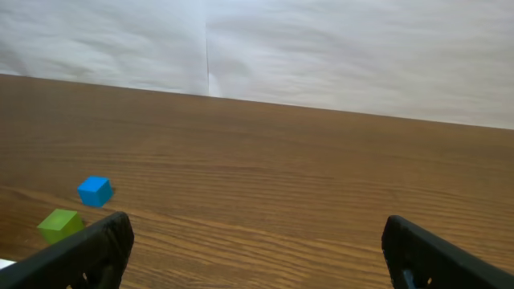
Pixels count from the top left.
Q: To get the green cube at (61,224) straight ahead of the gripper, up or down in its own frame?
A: Down
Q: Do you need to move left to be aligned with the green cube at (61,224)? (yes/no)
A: Yes
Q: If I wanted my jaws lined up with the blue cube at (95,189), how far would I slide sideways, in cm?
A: Left by 20 centimetres
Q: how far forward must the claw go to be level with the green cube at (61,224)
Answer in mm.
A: Approx. 124 millimetres
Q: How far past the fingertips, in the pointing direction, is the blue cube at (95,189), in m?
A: Approx. 0.18 metres
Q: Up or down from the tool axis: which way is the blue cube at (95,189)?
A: Down
